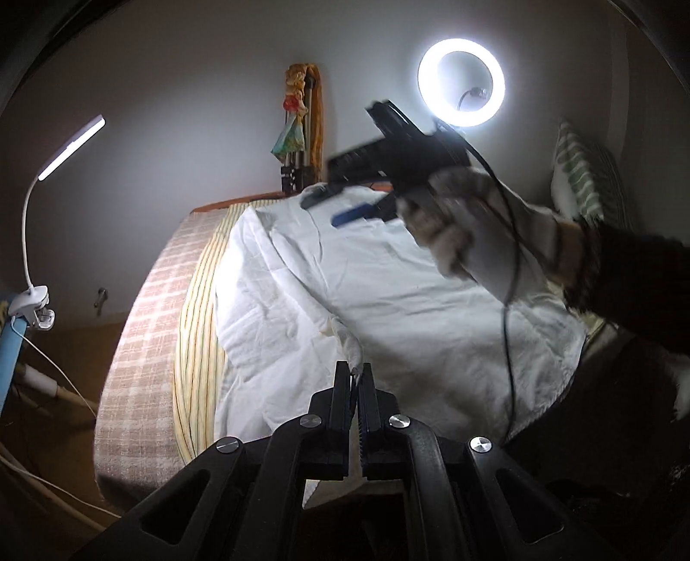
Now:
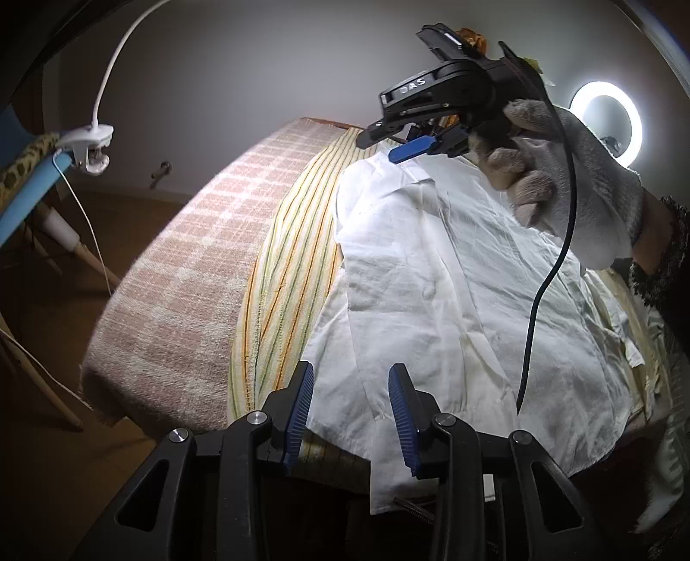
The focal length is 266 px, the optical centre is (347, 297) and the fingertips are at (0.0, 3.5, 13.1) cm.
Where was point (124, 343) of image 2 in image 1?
[114, 450]
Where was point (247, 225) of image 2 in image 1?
[163, 338]
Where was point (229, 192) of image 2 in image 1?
[145, 315]
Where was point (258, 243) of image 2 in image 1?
[173, 351]
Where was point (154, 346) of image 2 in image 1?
[131, 446]
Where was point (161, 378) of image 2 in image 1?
[142, 465]
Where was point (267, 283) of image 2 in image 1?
[184, 380]
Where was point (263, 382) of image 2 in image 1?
[197, 447]
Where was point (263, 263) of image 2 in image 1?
[178, 365]
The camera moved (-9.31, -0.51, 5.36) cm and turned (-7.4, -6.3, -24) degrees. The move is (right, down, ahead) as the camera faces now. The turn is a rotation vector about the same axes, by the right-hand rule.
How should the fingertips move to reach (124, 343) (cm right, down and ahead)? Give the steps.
In image 1: (114, 450)
Lens distortion: too large to triangulate
Estimated depth ≈ 13.4 cm
Right of the camera ≈ -15.5 cm
Down from the camera ≈ 3.2 cm
From the fingertips = (right, down, depth) - fingertips = (-15.5, 3.2, 13.4) - (0.0, 3.5, 13.1) = (-15.5, -0.3, 0.3) cm
Between the fingers? no
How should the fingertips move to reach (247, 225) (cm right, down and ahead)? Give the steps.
In image 1: (163, 338)
Lens distortion: too large to triangulate
Estimated depth ≈ 22.9 cm
Right of the camera ≈ -9.3 cm
Down from the camera ≈ -6.8 cm
From the fingertips = (right, down, depth) - fingertips = (-9.3, -6.8, 22.9) - (0.0, 3.5, 13.1) = (-9.3, -10.3, 9.8) cm
Between the fingers? no
